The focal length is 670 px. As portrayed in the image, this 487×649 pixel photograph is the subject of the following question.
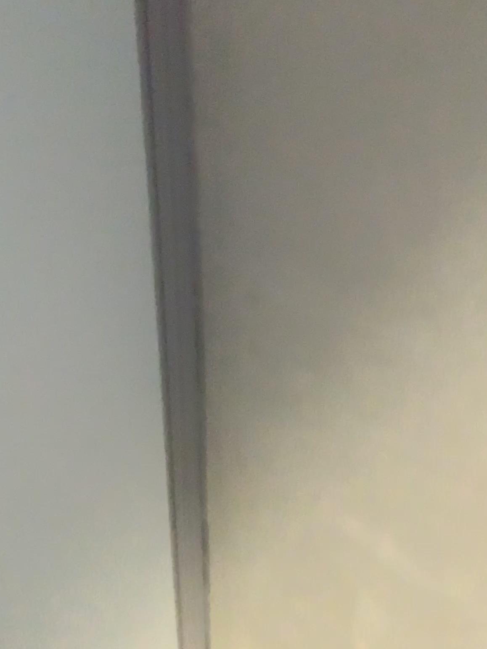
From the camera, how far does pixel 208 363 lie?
0.65m

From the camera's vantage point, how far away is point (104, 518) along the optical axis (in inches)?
22.1

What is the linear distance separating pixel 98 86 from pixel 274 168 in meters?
0.15

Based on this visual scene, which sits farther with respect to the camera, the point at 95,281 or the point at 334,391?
the point at 334,391

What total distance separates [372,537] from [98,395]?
273 mm

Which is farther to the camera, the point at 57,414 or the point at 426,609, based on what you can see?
the point at 426,609

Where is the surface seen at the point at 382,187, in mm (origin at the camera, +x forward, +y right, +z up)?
(467, 97, 96)

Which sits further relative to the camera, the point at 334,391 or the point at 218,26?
the point at 334,391

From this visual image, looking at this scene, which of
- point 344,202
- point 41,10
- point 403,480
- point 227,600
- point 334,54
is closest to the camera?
point 41,10

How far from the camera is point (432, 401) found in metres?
0.51

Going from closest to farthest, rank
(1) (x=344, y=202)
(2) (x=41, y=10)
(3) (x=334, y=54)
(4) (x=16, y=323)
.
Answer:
(2) (x=41, y=10)
(4) (x=16, y=323)
(3) (x=334, y=54)
(1) (x=344, y=202)

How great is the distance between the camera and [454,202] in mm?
437

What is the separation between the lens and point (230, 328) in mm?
618

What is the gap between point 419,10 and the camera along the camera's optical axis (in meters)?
0.41

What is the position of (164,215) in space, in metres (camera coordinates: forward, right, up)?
(0.51, -0.06, 0.08)

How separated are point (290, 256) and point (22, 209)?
222mm

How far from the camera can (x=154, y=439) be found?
61cm

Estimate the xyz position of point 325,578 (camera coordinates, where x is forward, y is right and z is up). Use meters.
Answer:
(0.66, 0.08, -0.24)

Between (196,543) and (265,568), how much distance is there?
0.08 metres

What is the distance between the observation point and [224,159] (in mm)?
548

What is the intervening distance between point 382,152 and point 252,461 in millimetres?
330

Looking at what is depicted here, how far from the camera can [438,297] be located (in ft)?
1.55

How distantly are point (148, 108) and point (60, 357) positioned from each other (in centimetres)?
18
